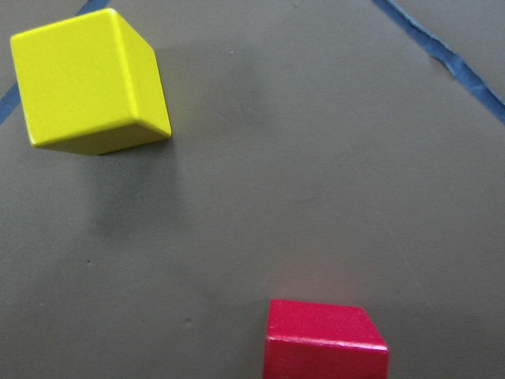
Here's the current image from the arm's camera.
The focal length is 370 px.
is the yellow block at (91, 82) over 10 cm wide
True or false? false
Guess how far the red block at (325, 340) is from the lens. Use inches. about 5.8 in
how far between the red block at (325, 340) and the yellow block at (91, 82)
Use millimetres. about 142 mm
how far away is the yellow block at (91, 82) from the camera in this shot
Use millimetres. about 151 mm
